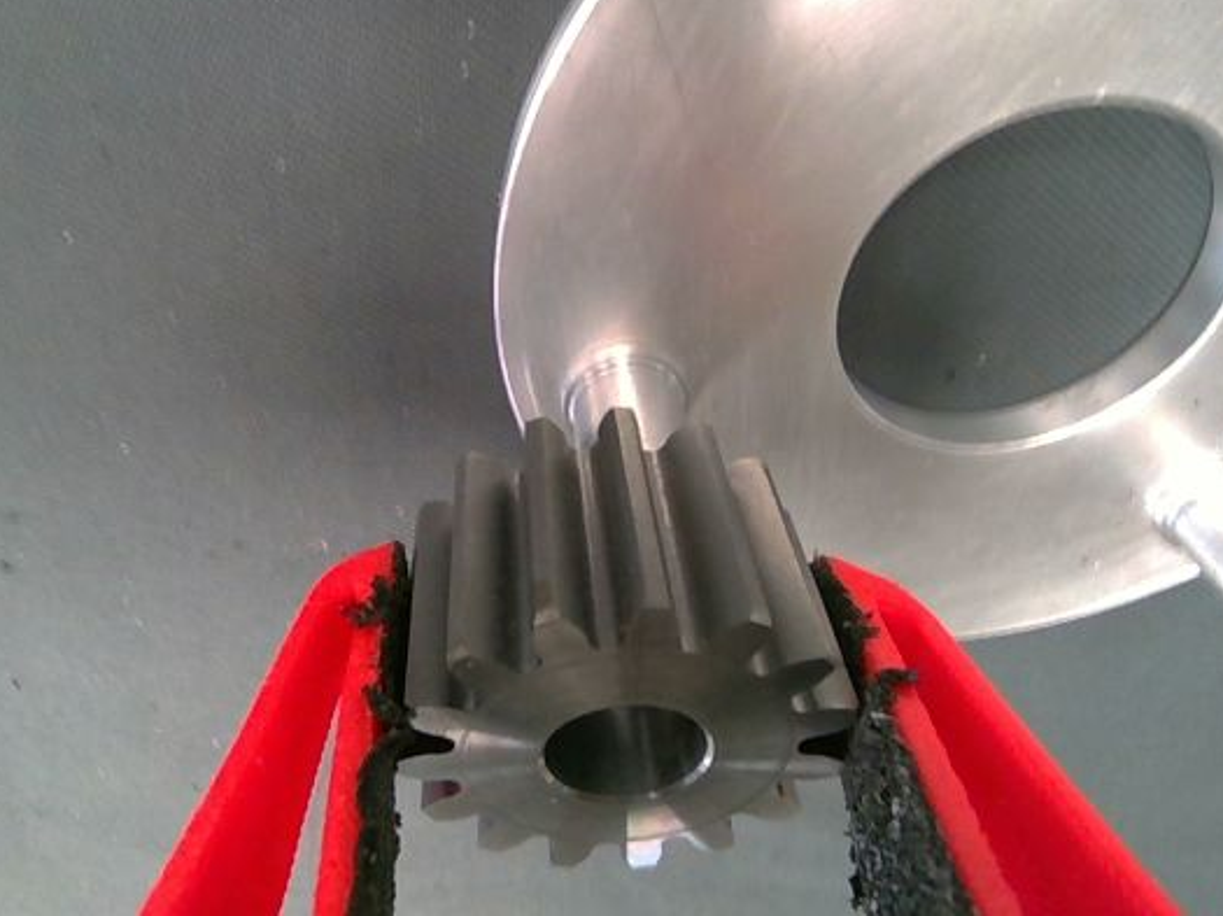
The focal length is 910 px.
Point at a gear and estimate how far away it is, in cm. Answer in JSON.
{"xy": [630, 681], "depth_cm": 7.5}
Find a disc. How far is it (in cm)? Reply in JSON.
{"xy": [884, 145], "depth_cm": 10.4}
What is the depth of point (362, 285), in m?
0.119
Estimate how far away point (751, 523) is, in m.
0.086
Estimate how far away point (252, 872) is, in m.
0.062
